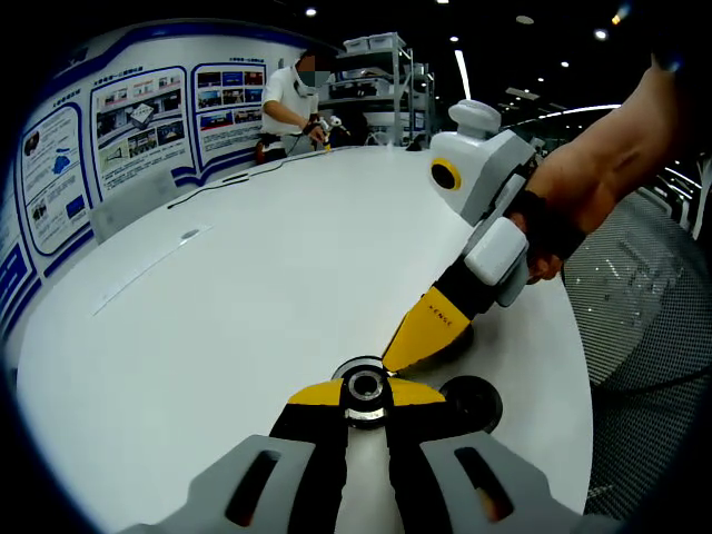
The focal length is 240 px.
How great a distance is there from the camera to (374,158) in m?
0.936

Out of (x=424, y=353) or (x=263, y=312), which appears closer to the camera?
(x=424, y=353)

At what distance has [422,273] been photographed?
0.243 metres

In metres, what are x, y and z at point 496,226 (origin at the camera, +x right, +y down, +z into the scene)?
(0.075, -0.026, 0.114)

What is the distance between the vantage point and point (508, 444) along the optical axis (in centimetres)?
9.4

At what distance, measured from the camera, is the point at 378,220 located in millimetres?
359

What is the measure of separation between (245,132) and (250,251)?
96.41 inches

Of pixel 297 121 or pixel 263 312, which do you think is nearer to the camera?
pixel 263 312

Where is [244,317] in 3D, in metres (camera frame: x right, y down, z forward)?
(-0.109, 0.041, 0.197)

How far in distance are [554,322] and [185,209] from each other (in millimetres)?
844

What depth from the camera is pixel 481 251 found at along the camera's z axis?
116 mm

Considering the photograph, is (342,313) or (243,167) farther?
(243,167)

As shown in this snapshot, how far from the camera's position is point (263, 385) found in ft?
0.464

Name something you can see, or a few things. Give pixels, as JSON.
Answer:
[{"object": "black rubber ring", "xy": [365, 363]}]

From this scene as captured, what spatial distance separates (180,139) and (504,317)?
7.833ft

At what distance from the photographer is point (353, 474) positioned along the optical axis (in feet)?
0.308

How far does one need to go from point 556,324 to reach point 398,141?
2.454 meters

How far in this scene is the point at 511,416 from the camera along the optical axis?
11.0 cm
